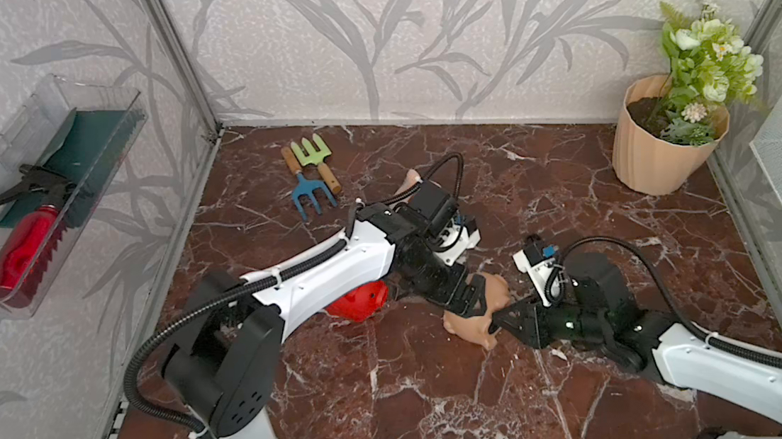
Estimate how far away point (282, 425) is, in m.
0.816
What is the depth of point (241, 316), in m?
0.500
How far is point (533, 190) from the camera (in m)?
1.111
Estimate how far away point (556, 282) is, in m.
0.761
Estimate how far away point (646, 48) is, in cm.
112.5
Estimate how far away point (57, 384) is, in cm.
77.6
